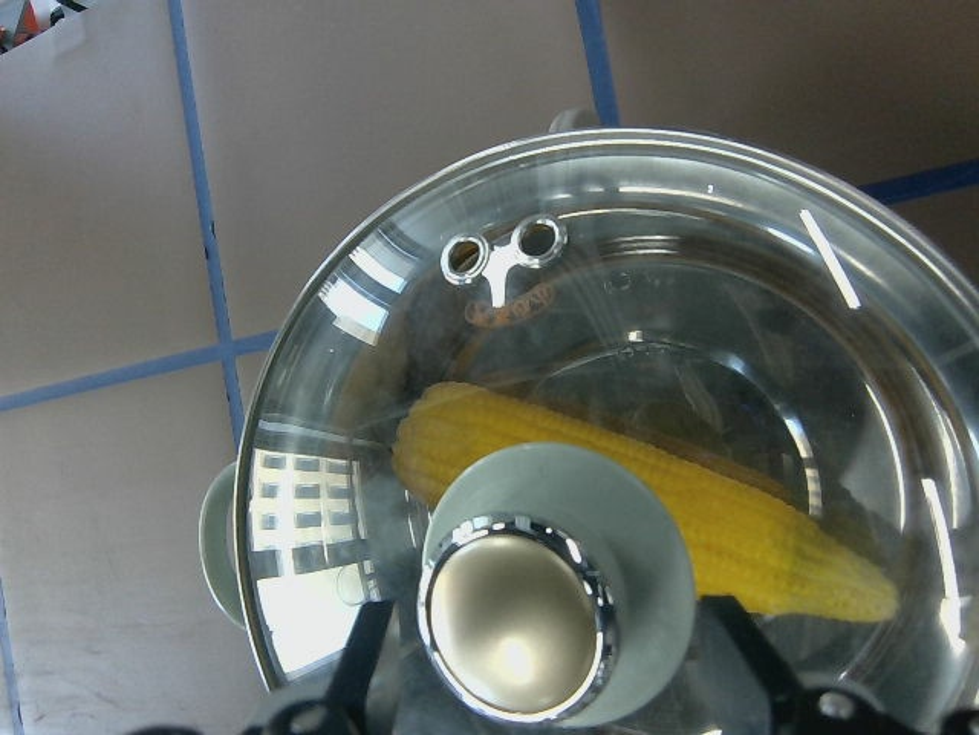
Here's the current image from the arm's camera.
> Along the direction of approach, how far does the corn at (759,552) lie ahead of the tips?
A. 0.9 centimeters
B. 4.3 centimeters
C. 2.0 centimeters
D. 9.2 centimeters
B.
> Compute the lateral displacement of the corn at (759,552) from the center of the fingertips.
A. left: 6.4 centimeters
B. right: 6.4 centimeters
B.
